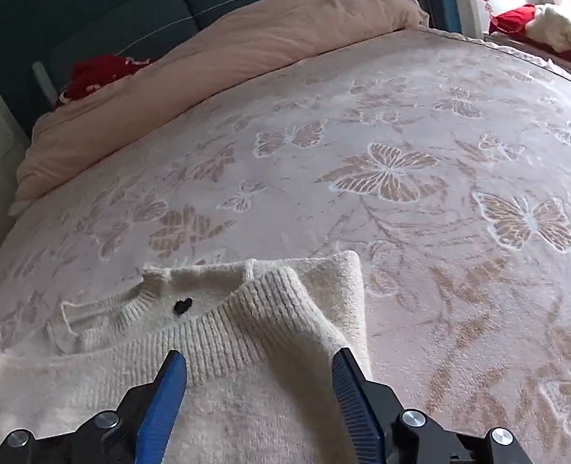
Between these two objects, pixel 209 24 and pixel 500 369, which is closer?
pixel 500 369

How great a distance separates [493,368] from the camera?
16.6 centimetres

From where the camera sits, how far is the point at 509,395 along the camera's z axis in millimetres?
148

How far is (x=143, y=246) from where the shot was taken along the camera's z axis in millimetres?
404

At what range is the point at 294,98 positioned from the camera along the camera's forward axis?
0.68m

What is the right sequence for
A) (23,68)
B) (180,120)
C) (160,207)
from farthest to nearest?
(23,68)
(180,120)
(160,207)

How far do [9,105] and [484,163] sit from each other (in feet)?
8.28

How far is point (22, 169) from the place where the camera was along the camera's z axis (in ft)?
2.93

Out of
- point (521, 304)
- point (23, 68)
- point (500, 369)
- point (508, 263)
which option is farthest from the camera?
point (23, 68)

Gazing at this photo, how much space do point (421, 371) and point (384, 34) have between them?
1.31 m

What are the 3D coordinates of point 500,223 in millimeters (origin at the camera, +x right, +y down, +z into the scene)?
(205, -16, 256)

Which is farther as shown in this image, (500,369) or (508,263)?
(508,263)

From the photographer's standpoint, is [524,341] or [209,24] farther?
[209,24]

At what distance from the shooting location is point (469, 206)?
0.28m

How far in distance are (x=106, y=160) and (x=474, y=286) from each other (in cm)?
98.5

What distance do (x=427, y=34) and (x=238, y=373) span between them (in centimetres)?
127.4

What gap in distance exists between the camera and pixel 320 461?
0.14 meters

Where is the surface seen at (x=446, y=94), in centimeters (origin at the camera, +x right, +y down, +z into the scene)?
(30.1, -26.5, 50.7)

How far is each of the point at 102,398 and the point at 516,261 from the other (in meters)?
0.35

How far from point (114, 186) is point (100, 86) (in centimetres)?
81.0

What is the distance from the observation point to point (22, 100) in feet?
4.83

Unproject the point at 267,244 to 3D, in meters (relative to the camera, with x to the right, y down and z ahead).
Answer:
(-0.018, 0.013, 0.328)

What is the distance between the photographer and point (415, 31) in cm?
102.4
